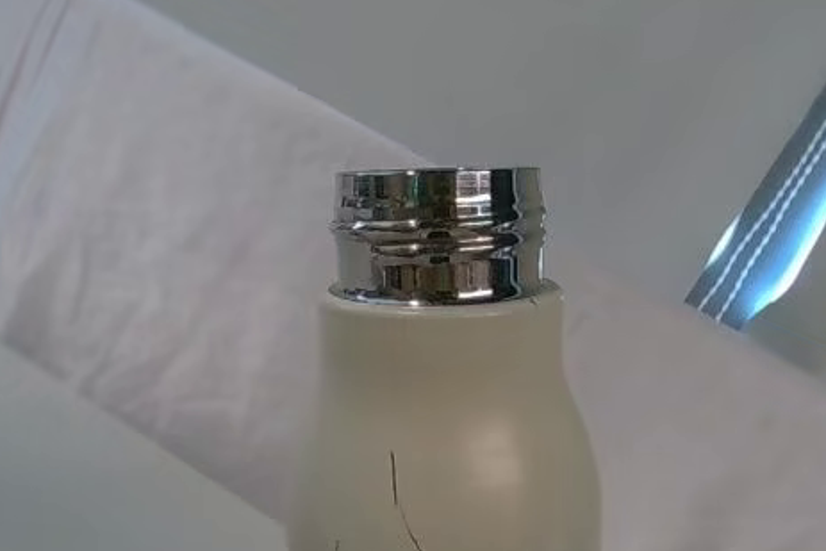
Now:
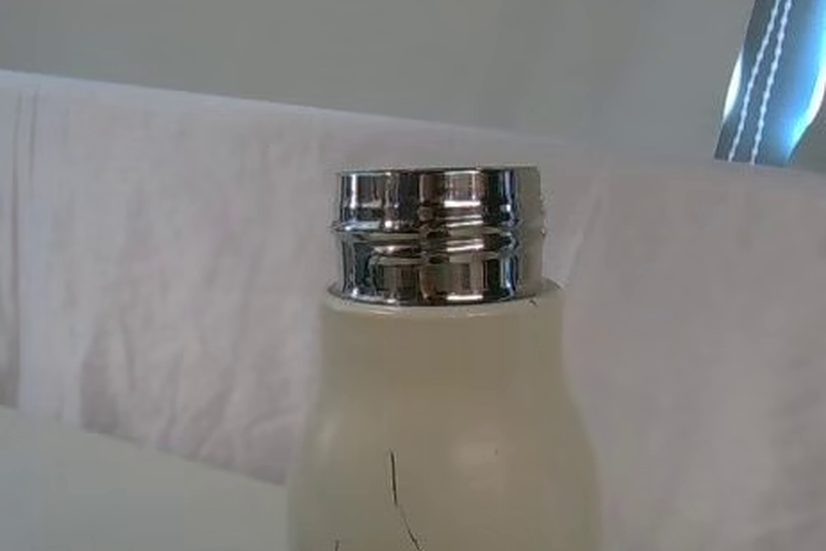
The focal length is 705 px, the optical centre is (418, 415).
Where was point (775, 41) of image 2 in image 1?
[772, 219]
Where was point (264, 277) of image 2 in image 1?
[249, 261]
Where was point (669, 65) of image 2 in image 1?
[677, 199]
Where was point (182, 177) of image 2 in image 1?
[200, 134]
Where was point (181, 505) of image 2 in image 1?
[95, 463]
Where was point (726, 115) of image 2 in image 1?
[710, 263]
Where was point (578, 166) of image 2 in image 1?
[581, 273]
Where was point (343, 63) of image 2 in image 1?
[385, 76]
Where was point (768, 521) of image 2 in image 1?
out of view
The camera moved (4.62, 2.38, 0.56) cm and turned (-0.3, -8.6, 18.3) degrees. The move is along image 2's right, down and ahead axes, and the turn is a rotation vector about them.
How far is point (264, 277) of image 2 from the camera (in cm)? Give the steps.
Same point in image 1: (249, 261)
Lens distortion: small
Corrected for the turn = (249, 261) rotated by (0.3, 8.6, -18.3) degrees = (317, 304)
Parallax in x = 317 - 264 = 53 px
Pixels from centre = 317 - 418 = -101 px
Depth = (focal length * move right - pixels from centre * move ahead) / parallax = (705 * 4.62 - (-101) * 0.56) / 53 = (3257.1 - (-56.56)) / 53 = 3313.66 / 53 = 62.5 cm
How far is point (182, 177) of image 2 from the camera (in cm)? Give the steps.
Same point in image 1: (200, 134)
Lens distortion: small
Corrected for the turn = (200, 134) rotated by (0.3, 8.6, -18.3) degrees = (236, 205)
Parallax in x = 236 - 182 = 54 px
Pixels from centre = 236 - 418 = -182 px
Depth = (focal length * move right - pixels from centre * move ahead) / parallax = (705 * 4.62 - (-182) * 0.56) / 54 = (3257.1 - (-101.92)) / 54 = 3359.02 / 54 = 62.2 cm
